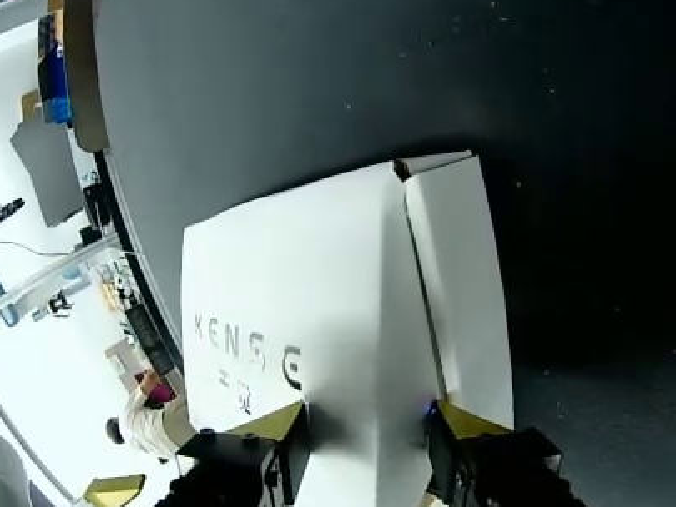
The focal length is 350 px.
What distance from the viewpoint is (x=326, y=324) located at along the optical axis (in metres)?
0.109

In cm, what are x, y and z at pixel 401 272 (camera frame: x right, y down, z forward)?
(1.8, 0.5, 9.6)

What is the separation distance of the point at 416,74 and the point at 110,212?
133.4 centimetres

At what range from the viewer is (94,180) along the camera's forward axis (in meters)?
1.121

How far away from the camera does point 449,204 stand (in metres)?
0.096

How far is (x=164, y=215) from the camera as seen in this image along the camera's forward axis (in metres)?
0.410

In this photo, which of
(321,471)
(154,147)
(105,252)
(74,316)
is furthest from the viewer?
(74,316)

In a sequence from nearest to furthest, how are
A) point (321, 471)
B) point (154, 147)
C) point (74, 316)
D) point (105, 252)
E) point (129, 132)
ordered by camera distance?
point (321, 471), point (154, 147), point (129, 132), point (105, 252), point (74, 316)

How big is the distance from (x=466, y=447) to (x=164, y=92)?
0.353 meters

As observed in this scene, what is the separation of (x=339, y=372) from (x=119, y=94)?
0.560 metres

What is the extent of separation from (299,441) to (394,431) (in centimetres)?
3.1

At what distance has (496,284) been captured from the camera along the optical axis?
0.361ft

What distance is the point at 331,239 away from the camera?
10.6cm

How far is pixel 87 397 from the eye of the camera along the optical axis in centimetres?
252.7

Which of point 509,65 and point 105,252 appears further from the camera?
point 105,252

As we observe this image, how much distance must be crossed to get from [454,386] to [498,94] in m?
0.092

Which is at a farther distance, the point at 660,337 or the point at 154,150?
the point at 154,150

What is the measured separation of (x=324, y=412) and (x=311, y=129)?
0.122m

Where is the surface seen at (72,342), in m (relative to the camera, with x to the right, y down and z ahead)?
(-2.506, 0.749, 2.510)

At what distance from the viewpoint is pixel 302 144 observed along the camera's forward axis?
0.542 ft

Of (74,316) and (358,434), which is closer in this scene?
(358,434)

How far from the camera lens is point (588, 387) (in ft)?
0.321

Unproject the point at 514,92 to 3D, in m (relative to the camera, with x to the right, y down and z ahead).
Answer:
(0.051, -0.049, 0.087)
